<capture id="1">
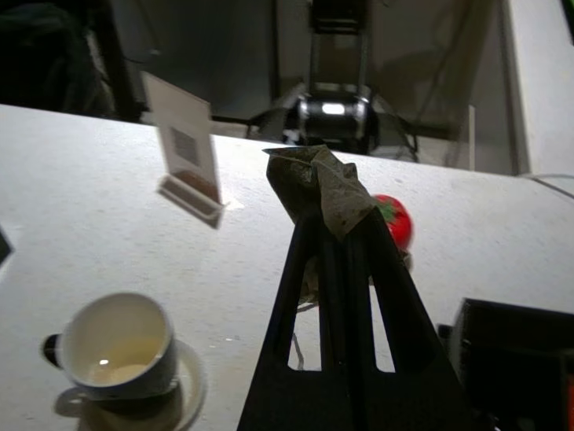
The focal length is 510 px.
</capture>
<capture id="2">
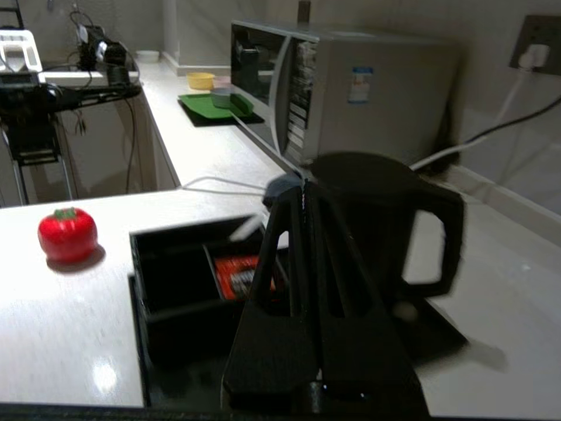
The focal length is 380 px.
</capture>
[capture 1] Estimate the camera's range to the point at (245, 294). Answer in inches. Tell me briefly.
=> It's 21.3 inches away.
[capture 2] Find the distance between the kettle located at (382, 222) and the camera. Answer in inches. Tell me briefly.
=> Around 13.5 inches.
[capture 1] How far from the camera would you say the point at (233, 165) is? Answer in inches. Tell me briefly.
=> Roughly 26.8 inches.
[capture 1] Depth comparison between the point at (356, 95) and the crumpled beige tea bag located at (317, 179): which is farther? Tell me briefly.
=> The point at (356, 95) is the farther one.
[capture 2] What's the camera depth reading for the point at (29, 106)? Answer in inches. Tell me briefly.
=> The depth is 44.6 inches.
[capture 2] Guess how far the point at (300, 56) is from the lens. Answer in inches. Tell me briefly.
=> Close to 27.5 inches.
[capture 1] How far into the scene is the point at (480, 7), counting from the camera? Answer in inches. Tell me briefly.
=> Roughly 55.0 inches from the viewpoint.
